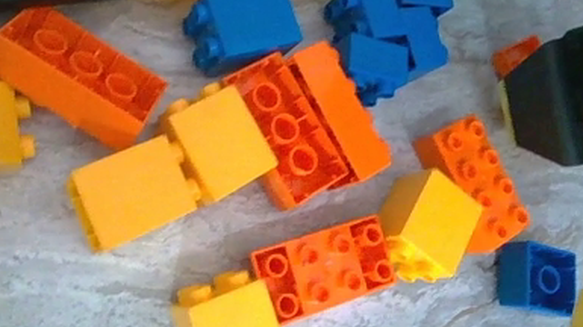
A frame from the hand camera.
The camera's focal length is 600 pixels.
Operator: If the small blue brick @ x=535, y=273 were pushed directly toward the centre of the photo, which way would it move in the image, right or left?
Robot: Left
Operator: To put the orange lego @ x=64, y=68 dead centre, is aiming the camera a bit more to the right the correct fix?
Robot: No
Operator: If you numbered the small blue brick @ x=535, y=273 and the orange lego @ x=64, y=68 from left to right, which would get number 1: the orange lego @ x=64, y=68 or the small blue brick @ x=535, y=273?
Robot: The orange lego
